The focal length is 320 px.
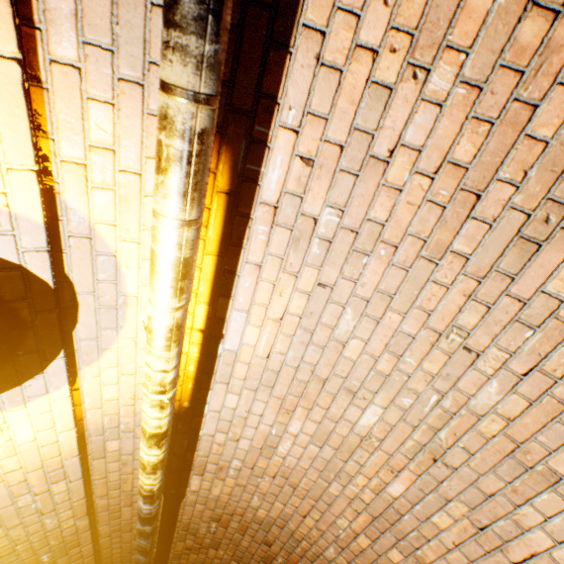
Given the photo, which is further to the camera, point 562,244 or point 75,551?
point 75,551

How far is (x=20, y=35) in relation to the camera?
0.89 metres

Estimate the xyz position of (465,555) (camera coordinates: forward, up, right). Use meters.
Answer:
(1.82, -1.58, 1.06)

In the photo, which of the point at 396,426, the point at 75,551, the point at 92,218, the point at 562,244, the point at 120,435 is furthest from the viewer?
the point at 75,551

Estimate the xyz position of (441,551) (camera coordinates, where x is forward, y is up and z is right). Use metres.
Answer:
(1.93, -1.65, 0.98)

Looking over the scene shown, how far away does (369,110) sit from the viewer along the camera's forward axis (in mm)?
1136

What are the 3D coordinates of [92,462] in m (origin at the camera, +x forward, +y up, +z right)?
(2.39, -1.32, -1.38)

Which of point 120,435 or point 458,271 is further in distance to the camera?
point 120,435

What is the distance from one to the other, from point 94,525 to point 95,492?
0.68 metres

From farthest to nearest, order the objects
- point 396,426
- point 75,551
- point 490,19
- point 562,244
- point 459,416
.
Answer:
point 75,551 > point 396,426 > point 459,416 > point 562,244 > point 490,19

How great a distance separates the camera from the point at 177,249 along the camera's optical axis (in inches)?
38.5

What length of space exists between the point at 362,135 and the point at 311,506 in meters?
2.74

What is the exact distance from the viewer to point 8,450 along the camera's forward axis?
5.82ft

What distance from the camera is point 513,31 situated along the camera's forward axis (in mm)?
940

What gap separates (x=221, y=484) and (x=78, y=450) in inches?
49.8

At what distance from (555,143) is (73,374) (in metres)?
2.43

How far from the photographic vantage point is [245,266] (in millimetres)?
1553

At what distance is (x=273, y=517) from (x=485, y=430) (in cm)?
221

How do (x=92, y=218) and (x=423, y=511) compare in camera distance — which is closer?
(x=92, y=218)

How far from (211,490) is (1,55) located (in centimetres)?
319

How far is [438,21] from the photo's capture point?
38.3 inches

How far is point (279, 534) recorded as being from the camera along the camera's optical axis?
299 centimetres

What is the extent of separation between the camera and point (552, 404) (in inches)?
52.2
